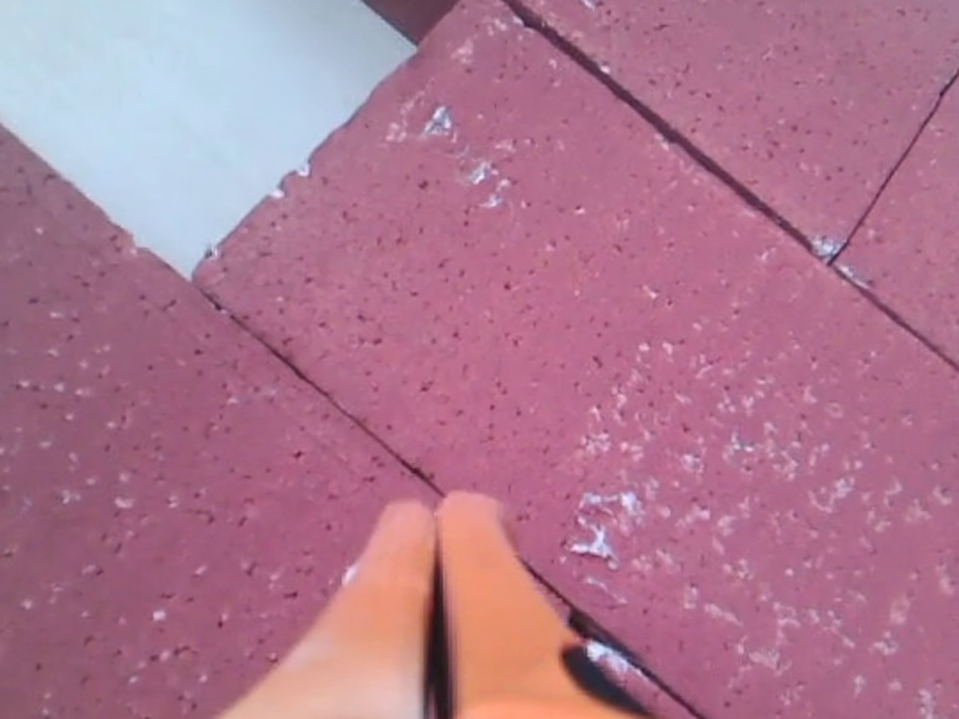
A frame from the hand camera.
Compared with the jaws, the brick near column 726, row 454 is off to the right.
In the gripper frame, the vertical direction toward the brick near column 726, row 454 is down.
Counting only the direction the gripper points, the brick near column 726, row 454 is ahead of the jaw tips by 9.6 cm.
